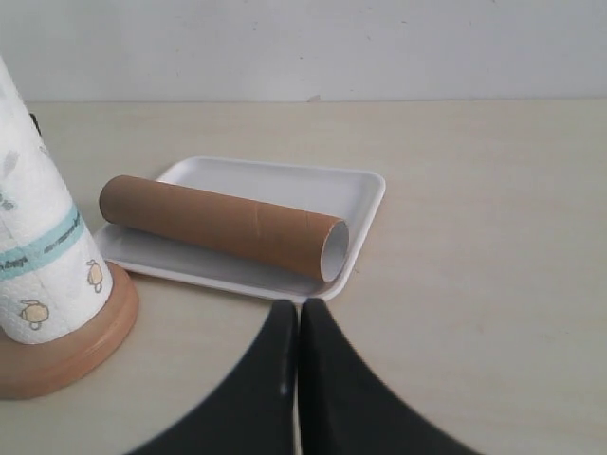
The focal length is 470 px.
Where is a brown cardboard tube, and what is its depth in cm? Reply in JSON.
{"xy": [298, 241], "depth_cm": 35.7}
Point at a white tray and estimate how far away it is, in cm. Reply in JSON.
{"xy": [348, 194], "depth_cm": 49.0}
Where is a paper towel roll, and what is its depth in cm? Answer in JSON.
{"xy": [55, 279], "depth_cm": 32.9}
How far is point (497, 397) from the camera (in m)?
0.290
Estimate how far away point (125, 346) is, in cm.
36.2
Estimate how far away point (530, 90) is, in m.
0.612
